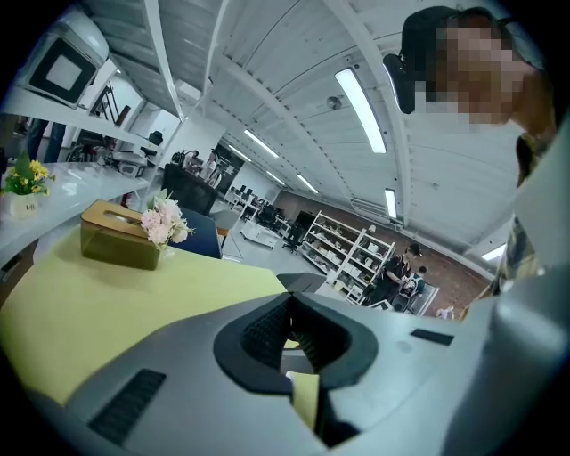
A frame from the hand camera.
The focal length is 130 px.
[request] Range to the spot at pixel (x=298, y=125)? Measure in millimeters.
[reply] Around 2460 mm
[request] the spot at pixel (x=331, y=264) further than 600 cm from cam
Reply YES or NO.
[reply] NO
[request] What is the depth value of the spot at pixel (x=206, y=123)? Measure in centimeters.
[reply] Around 356.4 cm
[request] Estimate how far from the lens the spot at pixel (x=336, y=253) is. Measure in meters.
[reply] Around 4.283 m
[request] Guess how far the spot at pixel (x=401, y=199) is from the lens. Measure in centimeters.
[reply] Around 275.2 cm
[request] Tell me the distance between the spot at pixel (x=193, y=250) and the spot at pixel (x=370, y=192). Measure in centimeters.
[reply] Around 426.5 cm
